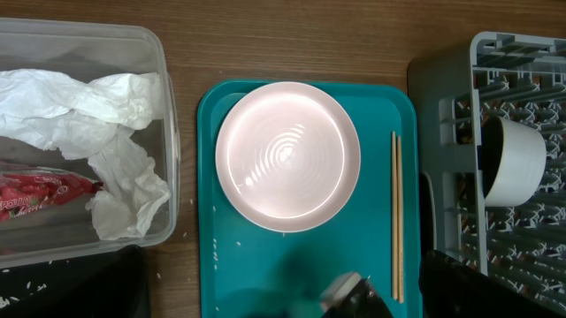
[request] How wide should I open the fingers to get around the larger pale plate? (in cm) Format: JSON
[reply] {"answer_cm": 18.8}
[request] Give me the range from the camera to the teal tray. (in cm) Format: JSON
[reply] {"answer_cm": 36.8}
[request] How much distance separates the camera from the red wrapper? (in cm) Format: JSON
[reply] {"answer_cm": 24.2}
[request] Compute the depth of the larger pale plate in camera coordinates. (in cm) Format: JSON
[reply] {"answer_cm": 37.6}
